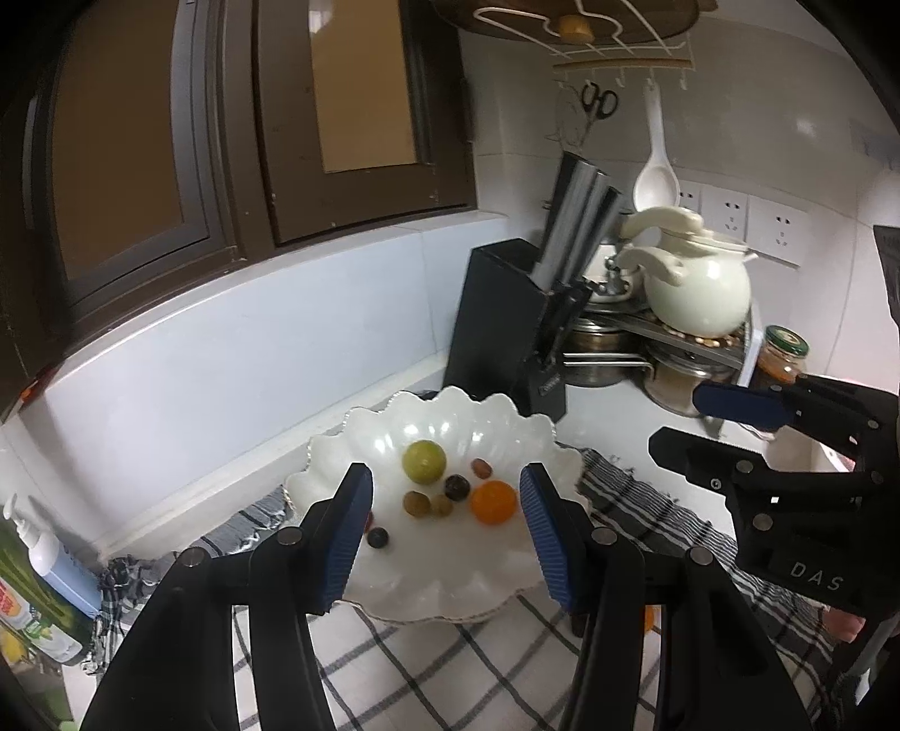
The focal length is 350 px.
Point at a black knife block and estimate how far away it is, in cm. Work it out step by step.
Position in the image: (501, 346)
Endpoints: (505, 393), (535, 247)
Size in pixels = sqrt((535 - 505)^2 + (393 - 247)^2) = 149 px
Physical size: about 17.5 cm
Depth = focal length * physical size / size in pixels = 350 * 17.5 / 149 = 41.1 cm
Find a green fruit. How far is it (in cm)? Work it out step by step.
Position in the image: (423, 457)
Endpoints: (412, 481), (435, 443)
Size in pixels = sqrt((435 - 412)^2 + (481 - 443)^2) = 44 px
Physical size: about 4.8 cm
Depth = focal length * physical size / size in pixels = 350 * 4.8 / 44 = 38.2 cm
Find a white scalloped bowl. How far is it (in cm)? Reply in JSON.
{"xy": [451, 569], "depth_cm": 28.4}
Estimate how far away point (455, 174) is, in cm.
50.2
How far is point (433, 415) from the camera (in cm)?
41.6
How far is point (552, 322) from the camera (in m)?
0.33
